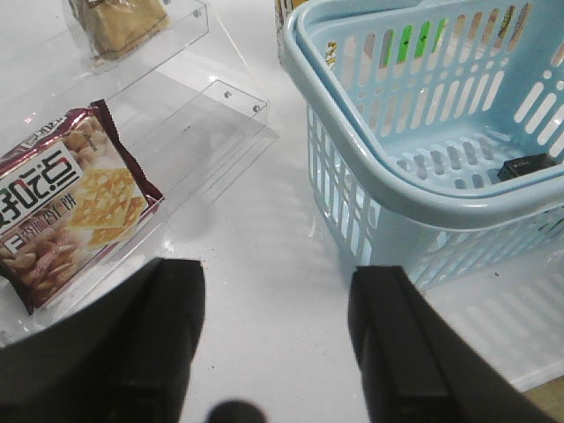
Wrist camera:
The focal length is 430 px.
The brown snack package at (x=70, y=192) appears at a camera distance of 349 millimetres.
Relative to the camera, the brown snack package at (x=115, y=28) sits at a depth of 406 millimetres.
